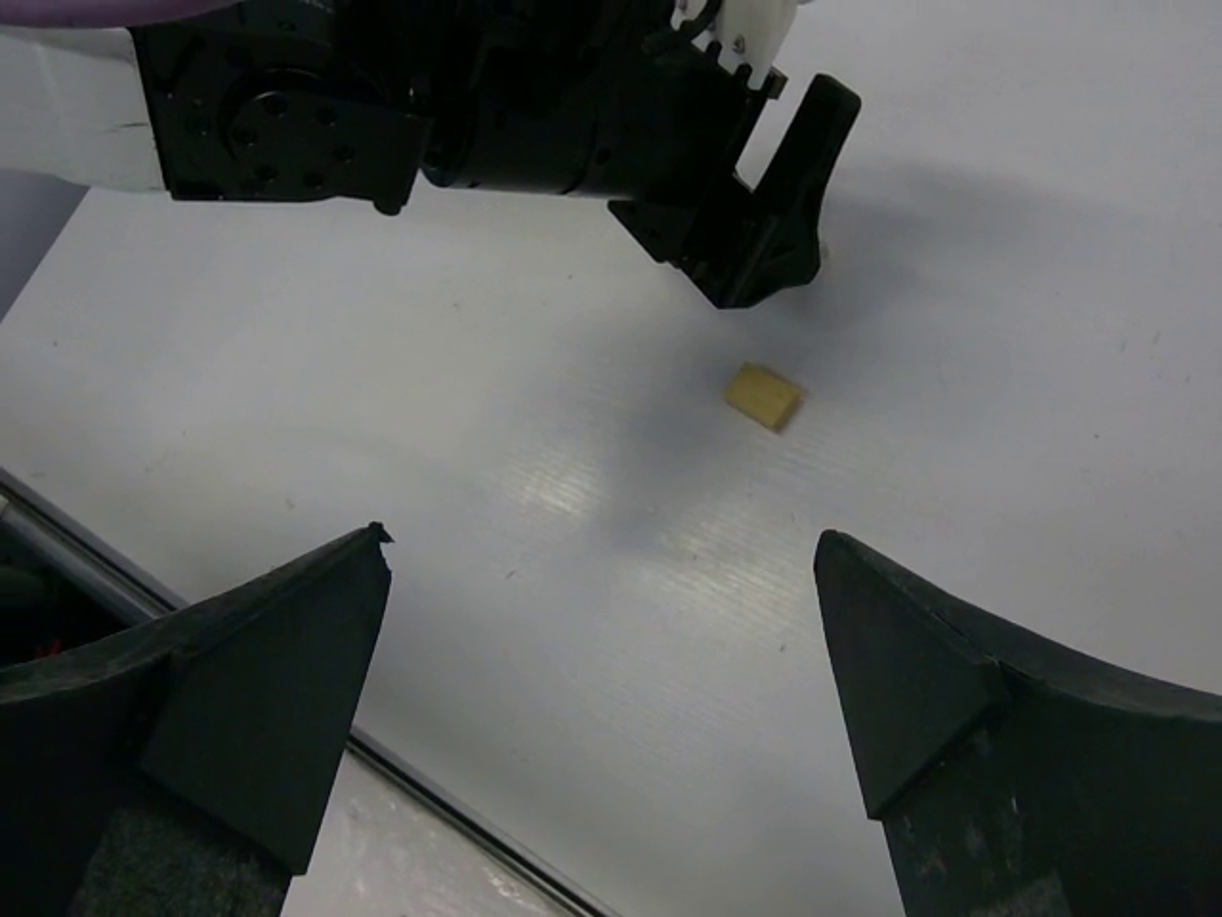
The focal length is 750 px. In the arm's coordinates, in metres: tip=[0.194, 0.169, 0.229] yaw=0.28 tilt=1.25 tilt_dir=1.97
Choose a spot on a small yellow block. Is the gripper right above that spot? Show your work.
Small yellow block: pixel (770, 400)
Where the gripper would land: (780, 654)
Gap right in the image: about 0.005 m
Gap up in the image: about 0.119 m
Image right, in the arm's axes = (cos(yaw), sin(yaw)) = (cos(0.28), sin(0.28)) = (0.961, 0.276)
Image up, in the arm's axes = (-sin(yaw), cos(yaw)) = (-0.276, 0.961)
Move = gap right * image right + gap up * image up = 0.005 * (0.961, 0.276) + 0.119 * (-0.276, 0.961) = (-0.028, 0.116) m
New position = tip + move = (0.194, 0.169) + (-0.028, 0.116) = (0.166, 0.285) m
Distance to move = sqrt((-0.028)^2 + 0.116^2) = 0.119 m
Lined up (within 0.02 m)? 0.119 >= 0.02, so no
